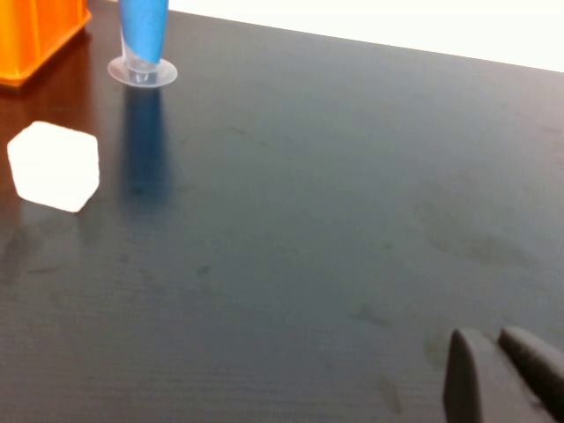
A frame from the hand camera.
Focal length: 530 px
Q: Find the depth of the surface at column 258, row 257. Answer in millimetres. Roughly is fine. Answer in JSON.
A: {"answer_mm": 280}
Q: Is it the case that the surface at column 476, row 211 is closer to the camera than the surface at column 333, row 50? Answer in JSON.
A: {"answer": true}
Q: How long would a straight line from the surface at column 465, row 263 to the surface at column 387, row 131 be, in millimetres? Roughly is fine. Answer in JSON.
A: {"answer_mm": 149}
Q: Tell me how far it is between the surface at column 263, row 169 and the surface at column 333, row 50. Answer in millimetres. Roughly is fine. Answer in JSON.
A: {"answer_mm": 243}
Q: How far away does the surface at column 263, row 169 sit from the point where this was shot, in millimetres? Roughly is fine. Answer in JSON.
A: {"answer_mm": 347}
